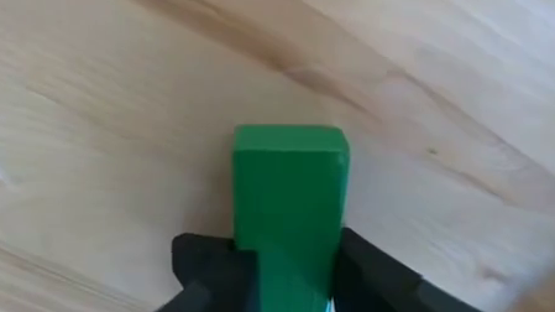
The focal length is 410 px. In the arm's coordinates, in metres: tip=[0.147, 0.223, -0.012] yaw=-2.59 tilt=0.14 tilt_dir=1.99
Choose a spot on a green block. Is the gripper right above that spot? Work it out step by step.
Green block: pixel (288, 204)
Spot straight below the gripper: (301, 248)
Gap right in the picture ≈ -0.005 m
Gap up in the picture ≈ 0.024 m
Picture right, in the arm's axes = (cos(yaw), sin(yaw)) = (cos(-2.59), sin(-2.59)) = (-0.852, -0.524)
Picture up, in the arm's axes = (-sin(yaw), cos(yaw)) = (0.524, -0.852)
Move = gap right * picture right + gap up * picture up = -0.005 * (-0.852, -0.524) + 0.024 * (0.524, -0.852) = (0.017, -0.018) m
New position = tip + move = (0.147, 0.223) + (0.017, -0.018) = (0.164, 0.205) m
Distance to move = sqrt(0.017^2 + (-0.018)^2) = 0.025 m
Lined up (within 0.02 m)? 0.025 >= 0.02, so no
